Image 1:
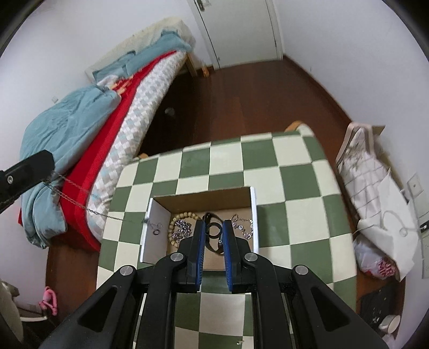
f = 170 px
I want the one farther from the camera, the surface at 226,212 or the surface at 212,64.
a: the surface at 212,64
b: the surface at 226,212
a

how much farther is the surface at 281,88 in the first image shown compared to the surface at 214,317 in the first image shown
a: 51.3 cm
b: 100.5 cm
b

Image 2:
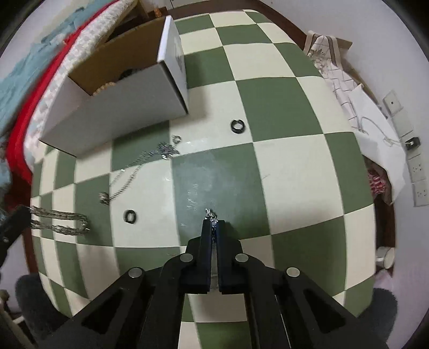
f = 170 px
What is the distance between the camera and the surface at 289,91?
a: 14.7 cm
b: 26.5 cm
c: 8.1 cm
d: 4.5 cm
a

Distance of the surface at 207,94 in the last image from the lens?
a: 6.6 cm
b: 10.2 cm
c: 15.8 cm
c

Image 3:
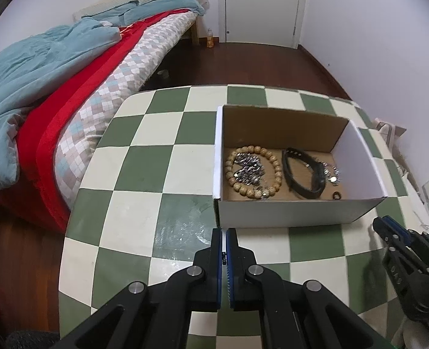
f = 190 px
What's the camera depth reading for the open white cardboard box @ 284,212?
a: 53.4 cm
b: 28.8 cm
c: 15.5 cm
c

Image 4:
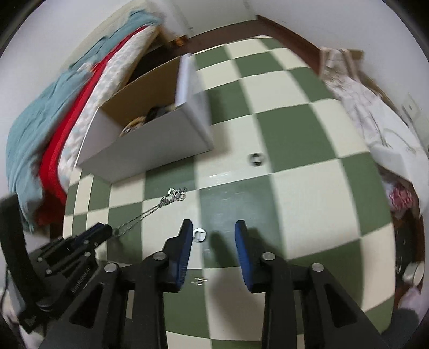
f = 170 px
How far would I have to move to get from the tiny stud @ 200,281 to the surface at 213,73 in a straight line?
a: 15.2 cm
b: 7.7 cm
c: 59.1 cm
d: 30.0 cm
d

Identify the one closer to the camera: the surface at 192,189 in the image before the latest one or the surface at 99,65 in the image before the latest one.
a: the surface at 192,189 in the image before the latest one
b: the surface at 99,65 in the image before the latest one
a

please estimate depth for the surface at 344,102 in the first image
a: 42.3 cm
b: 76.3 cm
b

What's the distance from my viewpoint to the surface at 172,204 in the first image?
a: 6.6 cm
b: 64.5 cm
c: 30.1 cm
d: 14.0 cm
c

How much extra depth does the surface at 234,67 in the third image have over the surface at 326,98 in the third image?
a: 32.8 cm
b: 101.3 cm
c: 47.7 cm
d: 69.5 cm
b

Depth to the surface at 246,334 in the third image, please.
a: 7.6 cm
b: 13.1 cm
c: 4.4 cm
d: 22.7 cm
b

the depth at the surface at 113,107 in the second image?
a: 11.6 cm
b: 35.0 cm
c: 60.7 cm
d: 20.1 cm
a

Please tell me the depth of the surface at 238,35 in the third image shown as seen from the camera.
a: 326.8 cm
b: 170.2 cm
b

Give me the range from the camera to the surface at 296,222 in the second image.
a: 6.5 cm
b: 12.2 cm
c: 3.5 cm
b

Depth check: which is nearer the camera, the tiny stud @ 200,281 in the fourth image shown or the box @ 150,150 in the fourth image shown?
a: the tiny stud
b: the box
a

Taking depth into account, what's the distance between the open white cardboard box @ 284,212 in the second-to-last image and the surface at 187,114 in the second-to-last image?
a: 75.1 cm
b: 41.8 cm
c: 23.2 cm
c

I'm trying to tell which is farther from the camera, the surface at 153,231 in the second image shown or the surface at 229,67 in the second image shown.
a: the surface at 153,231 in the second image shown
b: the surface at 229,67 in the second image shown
b

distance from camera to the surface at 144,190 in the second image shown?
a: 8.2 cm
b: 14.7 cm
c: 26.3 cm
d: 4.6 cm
b

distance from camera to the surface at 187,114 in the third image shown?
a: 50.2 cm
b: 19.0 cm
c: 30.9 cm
c

